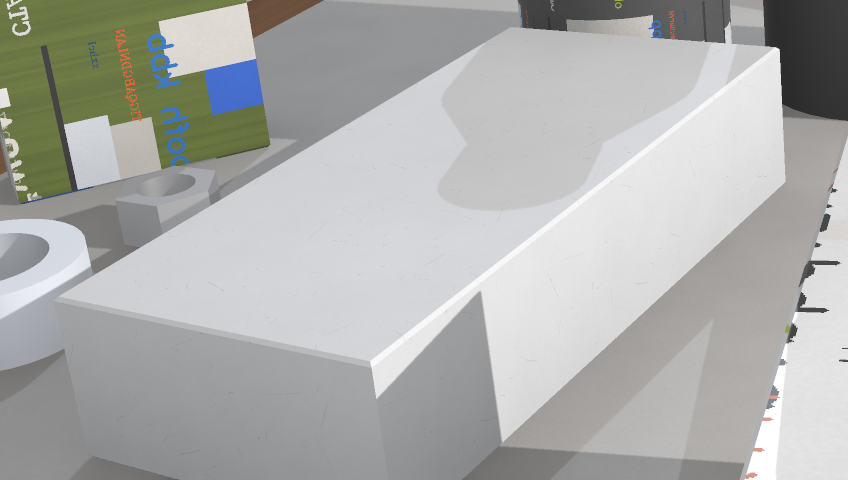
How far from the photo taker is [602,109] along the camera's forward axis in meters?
0.430

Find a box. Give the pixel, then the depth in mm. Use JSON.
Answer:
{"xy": [426, 263], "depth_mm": 360}

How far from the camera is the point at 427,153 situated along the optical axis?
0.417 meters

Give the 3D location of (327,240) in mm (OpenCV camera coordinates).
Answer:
(-20, 0, 377)

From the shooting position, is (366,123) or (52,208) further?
(52,208)

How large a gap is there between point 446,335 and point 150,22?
214 millimetres

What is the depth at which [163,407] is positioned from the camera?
1.187 ft

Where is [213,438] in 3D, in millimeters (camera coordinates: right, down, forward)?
(-42, 40, 357)

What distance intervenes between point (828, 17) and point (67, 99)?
0.720 ft

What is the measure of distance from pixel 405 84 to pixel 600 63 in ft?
0.445

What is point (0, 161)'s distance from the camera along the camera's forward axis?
9.335ft

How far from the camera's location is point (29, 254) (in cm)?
45.8

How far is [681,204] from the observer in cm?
42.1

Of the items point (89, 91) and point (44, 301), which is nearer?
point (44, 301)

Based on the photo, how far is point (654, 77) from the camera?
1.466 feet

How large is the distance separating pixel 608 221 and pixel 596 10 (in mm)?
112

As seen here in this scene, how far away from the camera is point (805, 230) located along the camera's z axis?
0.445 m

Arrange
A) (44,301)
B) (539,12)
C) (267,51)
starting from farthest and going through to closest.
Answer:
(267,51) → (539,12) → (44,301)
